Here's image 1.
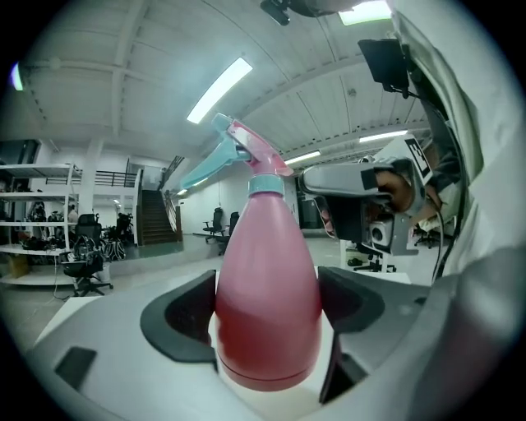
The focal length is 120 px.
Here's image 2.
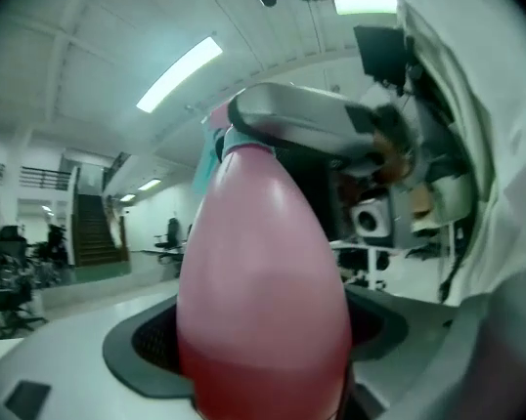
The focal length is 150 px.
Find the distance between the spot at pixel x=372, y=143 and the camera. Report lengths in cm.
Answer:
7.4 cm
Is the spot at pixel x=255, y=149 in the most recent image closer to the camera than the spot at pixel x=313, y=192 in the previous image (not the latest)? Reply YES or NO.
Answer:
YES
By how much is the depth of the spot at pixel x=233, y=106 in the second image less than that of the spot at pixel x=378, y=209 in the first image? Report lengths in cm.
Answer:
5.6 cm
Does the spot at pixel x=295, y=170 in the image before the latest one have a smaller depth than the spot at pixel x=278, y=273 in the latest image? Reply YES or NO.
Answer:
NO
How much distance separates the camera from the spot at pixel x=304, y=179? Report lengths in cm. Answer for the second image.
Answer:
10.7 cm
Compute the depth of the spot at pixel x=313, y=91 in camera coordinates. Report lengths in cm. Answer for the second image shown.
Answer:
6.9 cm
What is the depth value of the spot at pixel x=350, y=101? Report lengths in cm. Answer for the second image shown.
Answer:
7.5 cm
